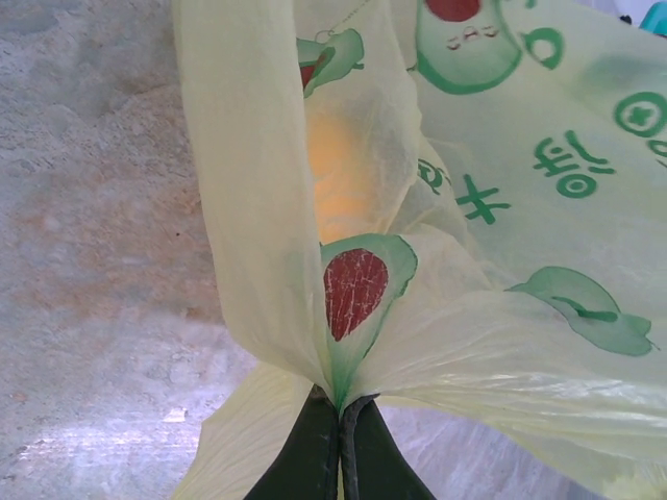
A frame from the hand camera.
Report the depth value at pixel x=207, y=295. Report lengths in mm.
About 218 mm.
Determine the distance from pixel x=207, y=295 to pixel x=146, y=404. Report lengths in mm.
About 62 mm.
ok so pixel x=318, y=449 and pixel x=212, y=405, which one is further away from the camera in this shot
Pixel x=212, y=405.
Please report the distance between the lens and pixel x=146, y=404. Report lengths in mm.
About 204 mm.
How far from the camera would you say pixel x=166, y=399 is (mm)?
About 210 mm.
